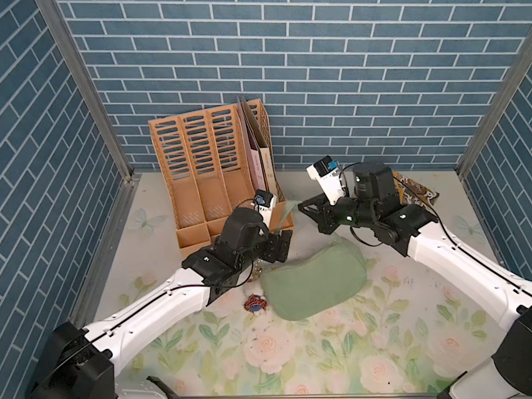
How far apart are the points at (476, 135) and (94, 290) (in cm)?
125.0
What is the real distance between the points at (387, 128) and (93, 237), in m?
0.970
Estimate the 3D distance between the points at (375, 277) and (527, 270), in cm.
40.6
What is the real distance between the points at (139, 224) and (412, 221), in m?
0.827
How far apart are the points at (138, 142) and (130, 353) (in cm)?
86.6
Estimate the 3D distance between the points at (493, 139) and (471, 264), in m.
0.774
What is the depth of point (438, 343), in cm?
86.4
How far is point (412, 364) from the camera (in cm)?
83.4
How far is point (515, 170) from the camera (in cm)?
100.1
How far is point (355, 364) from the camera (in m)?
0.833
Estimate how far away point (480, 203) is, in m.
1.191
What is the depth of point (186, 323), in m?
0.892
